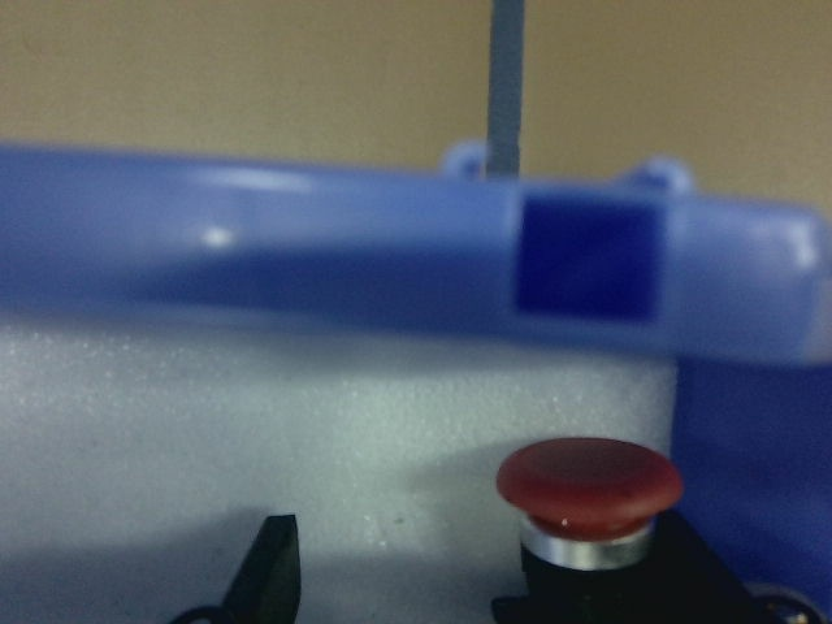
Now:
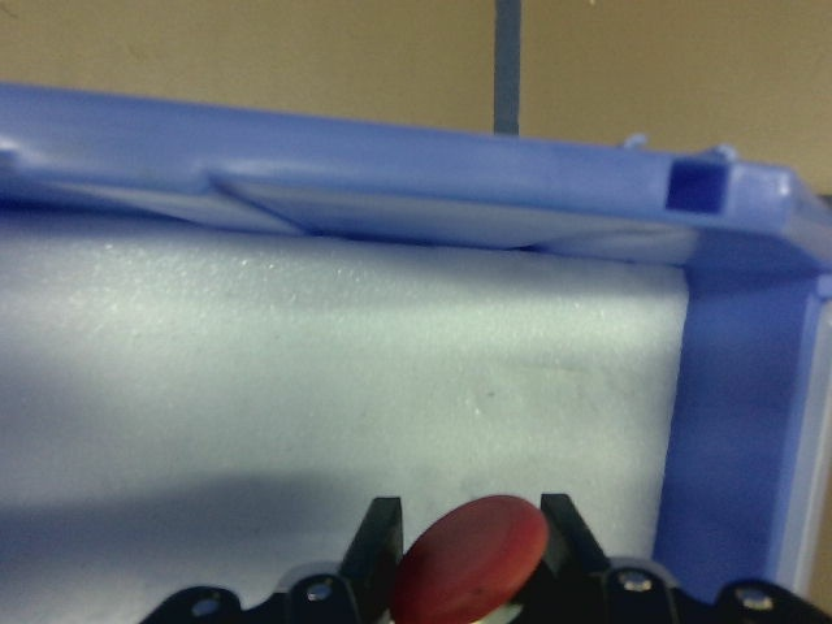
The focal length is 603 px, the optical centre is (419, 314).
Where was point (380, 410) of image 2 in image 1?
hidden
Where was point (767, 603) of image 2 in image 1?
on the gripper
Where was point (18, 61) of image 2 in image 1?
out of view
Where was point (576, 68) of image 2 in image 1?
[591, 72]
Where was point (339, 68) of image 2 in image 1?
[241, 62]
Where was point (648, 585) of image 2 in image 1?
on the gripper
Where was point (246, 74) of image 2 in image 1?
[104, 68]
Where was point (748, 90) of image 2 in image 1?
out of view
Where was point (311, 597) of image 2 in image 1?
on the gripper
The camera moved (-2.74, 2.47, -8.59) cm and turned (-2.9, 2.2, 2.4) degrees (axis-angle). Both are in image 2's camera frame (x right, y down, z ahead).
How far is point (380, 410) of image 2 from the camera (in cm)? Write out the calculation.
Match in image 1: hidden, so can't triangulate
Depth ~ 24.0 cm
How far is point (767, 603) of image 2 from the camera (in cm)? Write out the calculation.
Match in image 1: it moves with the camera, so can't triangulate
Depth ~ 10.0 cm
